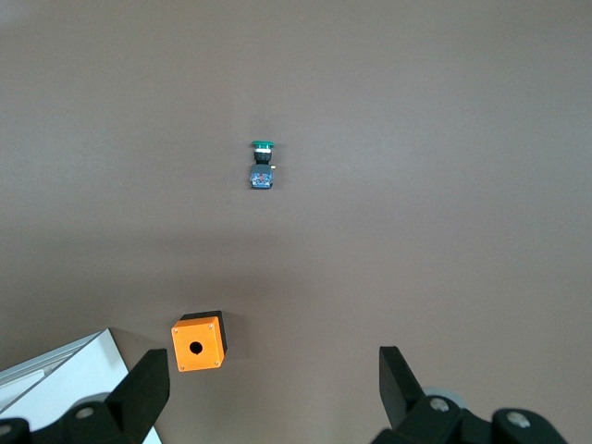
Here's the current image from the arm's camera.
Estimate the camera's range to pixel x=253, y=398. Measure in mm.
About 673 mm
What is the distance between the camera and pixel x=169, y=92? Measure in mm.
About 609 mm
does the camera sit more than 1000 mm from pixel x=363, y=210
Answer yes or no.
No
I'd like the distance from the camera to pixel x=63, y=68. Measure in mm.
About 606 mm
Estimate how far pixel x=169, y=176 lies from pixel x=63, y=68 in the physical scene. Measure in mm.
About 254 mm
